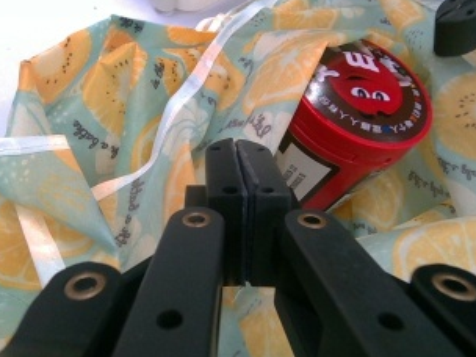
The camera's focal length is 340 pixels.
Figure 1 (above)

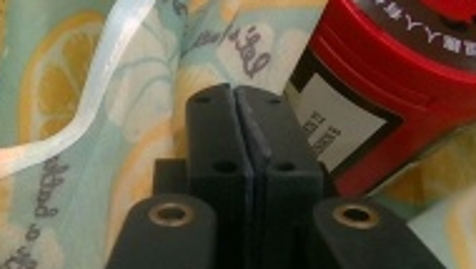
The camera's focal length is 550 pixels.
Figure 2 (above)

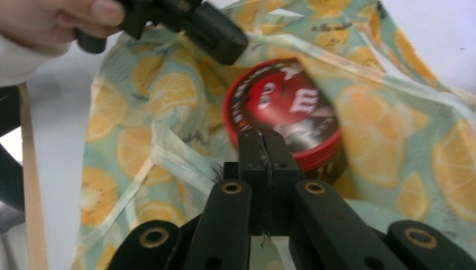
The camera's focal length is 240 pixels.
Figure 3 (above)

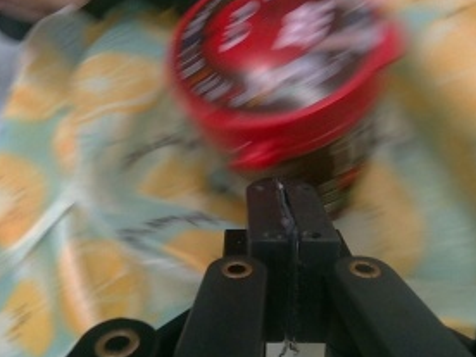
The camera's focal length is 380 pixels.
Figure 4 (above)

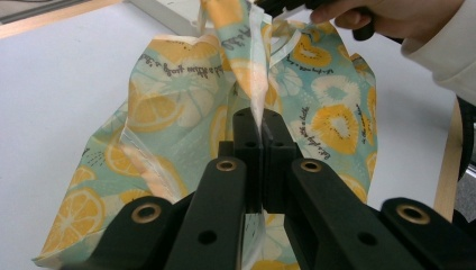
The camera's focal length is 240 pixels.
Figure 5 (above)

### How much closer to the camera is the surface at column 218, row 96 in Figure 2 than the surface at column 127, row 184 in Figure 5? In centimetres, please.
8.1 cm

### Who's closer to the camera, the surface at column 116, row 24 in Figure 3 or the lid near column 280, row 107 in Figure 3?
the lid near column 280, row 107 in Figure 3

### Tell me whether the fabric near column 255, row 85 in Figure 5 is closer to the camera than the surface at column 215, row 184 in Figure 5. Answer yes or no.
no

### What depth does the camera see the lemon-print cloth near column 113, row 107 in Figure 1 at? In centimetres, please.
15.3 cm

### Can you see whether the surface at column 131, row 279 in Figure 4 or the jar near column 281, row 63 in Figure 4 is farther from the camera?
the surface at column 131, row 279 in Figure 4

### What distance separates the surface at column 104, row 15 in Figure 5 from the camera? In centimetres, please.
35.7 cm

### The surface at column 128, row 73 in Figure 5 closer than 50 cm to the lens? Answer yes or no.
yes

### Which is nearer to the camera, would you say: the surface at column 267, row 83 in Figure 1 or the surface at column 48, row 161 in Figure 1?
the surface at column 48, row 161 in Figure 1

